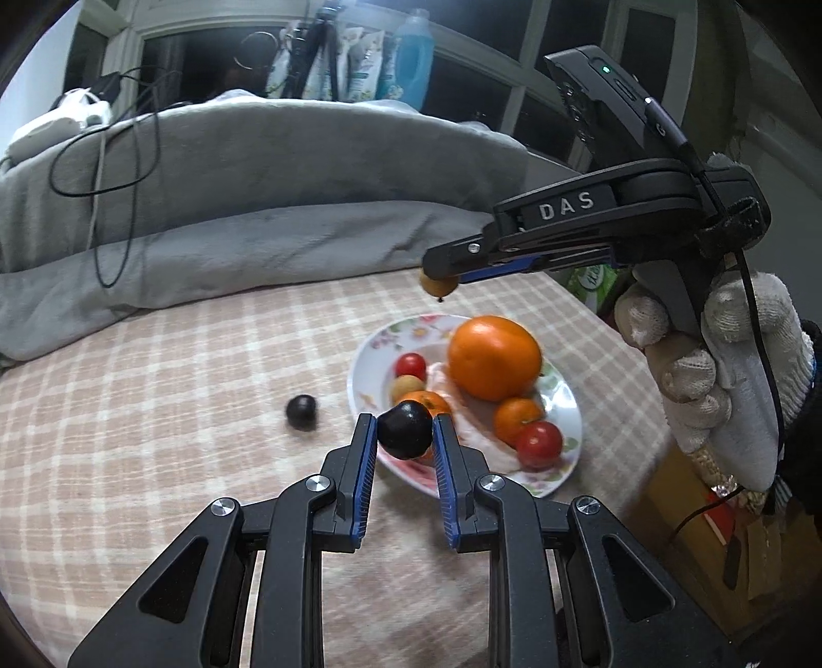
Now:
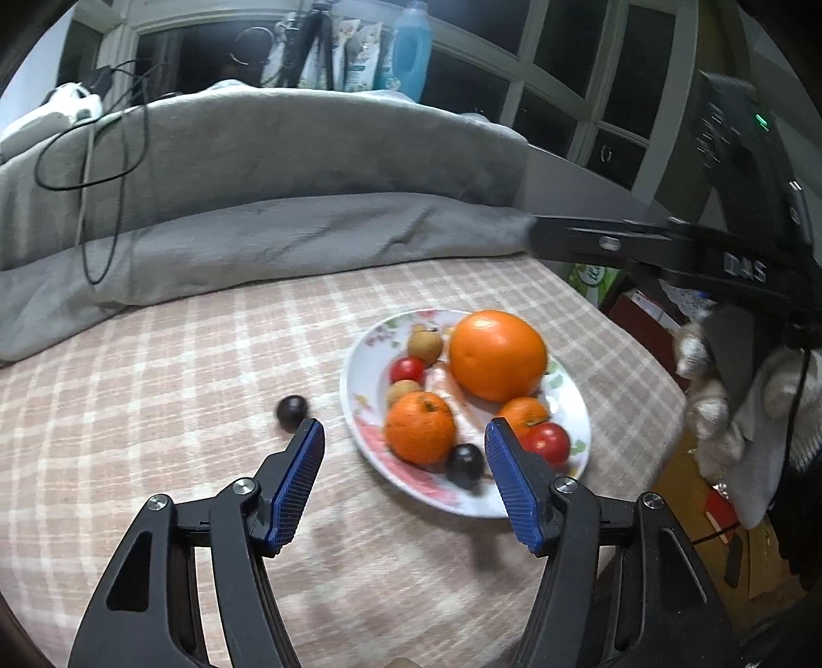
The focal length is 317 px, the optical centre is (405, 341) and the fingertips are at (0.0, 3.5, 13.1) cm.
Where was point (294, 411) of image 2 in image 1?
[303, 409]
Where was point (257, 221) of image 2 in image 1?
[265, 228]
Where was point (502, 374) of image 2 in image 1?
[498, 375]
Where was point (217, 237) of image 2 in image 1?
[227, 244]
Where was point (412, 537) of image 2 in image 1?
[413, 527]
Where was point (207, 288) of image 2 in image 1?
[216, 293]
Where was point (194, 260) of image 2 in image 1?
[205, 265]
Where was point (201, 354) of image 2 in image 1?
[213, 356]
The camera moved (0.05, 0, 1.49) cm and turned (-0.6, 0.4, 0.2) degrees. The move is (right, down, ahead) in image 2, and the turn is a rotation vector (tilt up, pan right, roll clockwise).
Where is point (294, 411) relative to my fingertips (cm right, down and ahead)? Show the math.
In image 1: (303, 409)
Lens distortion: small
Corrected for the turn = (303, 409) rotated by (0.6, -0.4, -0.2) degrees = (301, 406)
Disparity in x = 301 - 294 = 7 px, too small to triangulate
Depth ≈ 18.7 cm
Right of the camera ≈ -6.9 cm
Down from the camera ≈ 4.4 cm
Offset = (right, down, depth) - fingertips = (-6.9, 4.4, 18.7) - (0.0, 3.5, 13.1) = (-6.9, 0.9, 5.6) cm
Between the fingers? no
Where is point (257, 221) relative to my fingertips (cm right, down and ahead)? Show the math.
In image 1: (265, 228)
Lens distortion: too large to triangulate
Depth ≈ 28.1 cm
Right of the camera ≈ -15.1 cm
Down from the camera ≈ -12.2 cm
Offset = (right, down, depth) - fingertips = (-15.1, -12.2, 28.1) - (0.0, 3.5, 13.1) = (-15.1, -15.7, 15.0) cm
Between the fingers? no
